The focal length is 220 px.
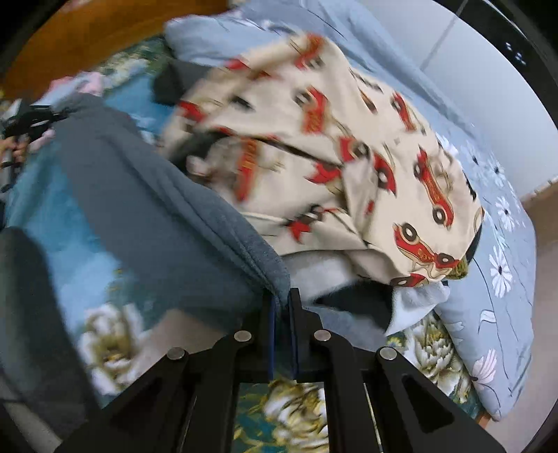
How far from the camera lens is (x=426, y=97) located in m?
0.55

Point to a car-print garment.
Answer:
(342, 157)
